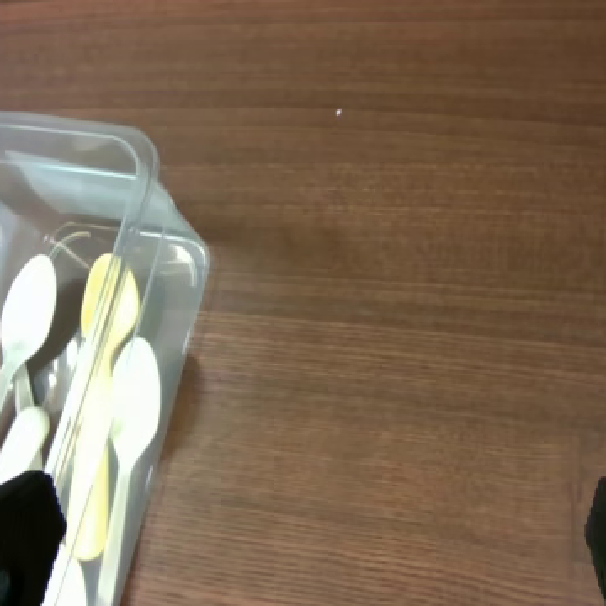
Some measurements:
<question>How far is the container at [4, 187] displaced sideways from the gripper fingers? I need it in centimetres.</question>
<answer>Left by 17.5 centimeters.</answer>
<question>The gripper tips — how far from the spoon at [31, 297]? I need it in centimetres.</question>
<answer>26.8 centimeters.</answer>
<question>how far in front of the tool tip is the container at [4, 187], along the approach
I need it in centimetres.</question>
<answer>22.1 centimeters.</answer>
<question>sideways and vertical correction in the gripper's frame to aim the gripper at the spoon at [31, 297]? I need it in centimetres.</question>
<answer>Left by 16.5 centimeters and down by 5.3 centimeters.</answer>
